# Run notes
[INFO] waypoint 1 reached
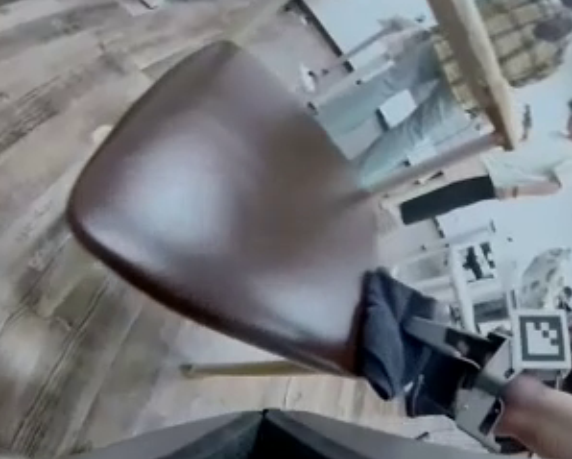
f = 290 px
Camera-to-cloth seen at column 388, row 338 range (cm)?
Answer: Seen from the camera, the cloth seen at column 388, row 338 lies at a depth of 30.9 cm.
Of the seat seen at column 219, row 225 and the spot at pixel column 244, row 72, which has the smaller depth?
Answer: In this photo, of the seat seen at column 219, row 225 and the spot at pixel column 244, row 72, the one closer to the camera is the seat seen at column 219, row 225.
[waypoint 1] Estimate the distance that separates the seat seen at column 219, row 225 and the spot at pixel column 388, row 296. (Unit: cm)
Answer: The Euclidean distance from the seat seen at column 219, row 225 to the spot at pixel column 388, row 296 measures 25.4 cm.
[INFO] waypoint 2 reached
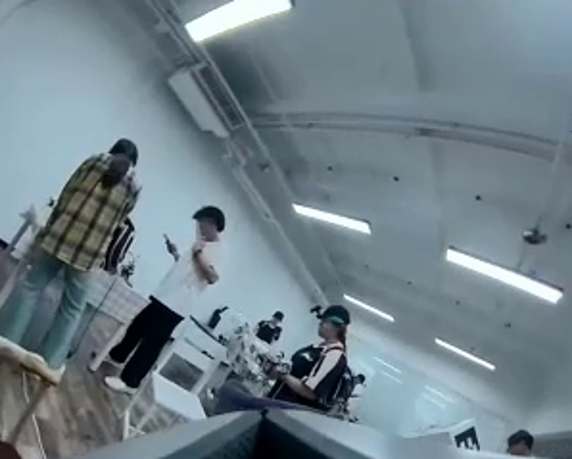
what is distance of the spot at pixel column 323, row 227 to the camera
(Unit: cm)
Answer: Along the camera's viewing axis, the spot at pixel column 323, row 227 is 531.9 cm out.
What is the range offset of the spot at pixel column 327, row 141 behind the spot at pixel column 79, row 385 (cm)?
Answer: Compared with the spot at pixel column 79, row 385, the spot at pixel column 327, row 141 is farther from the lens by 217.8 cm.
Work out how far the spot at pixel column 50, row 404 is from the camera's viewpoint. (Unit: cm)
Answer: Relative to the camera, the spot at pixel column 50, row 404 sits at a depth of 111.7 cm.
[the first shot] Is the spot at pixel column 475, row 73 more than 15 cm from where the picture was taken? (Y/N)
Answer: Y
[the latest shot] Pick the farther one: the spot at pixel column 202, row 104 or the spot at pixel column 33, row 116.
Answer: Of the spot at pixel column 202, row 104 and the spot at pixel column 33, row 116, the more remote from the camera is the spot at pixel column 202, row 104.
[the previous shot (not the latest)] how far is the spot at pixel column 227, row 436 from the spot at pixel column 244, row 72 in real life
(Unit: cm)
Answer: The Euclidean distance from the spot at pixel column 244, row 72 to the spot at pixel column 227, row 436 measures 35.4 cm.
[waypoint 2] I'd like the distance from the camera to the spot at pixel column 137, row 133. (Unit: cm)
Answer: The range from the camera to the spot at pixel column 137, row 133 is 323.6 cm.
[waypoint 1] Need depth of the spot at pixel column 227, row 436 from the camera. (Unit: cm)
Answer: The camera is separated from the spot at pixel column 227, row 436 by 7.5 cm.
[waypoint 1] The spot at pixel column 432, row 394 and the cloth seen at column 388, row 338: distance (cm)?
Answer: distance from the spot at pixel column 432, row 394 to the cloth seen at column 388, row 338 is roughly 10.7 cm
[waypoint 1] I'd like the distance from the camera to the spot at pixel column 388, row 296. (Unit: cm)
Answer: The camera sees the spot at pixel column 388, row 296 at a depth of 36.3 cm.
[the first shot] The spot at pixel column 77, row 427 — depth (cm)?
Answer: The distance from the camera to the spot at pixel column 77, row 427 is 34.4 cm.
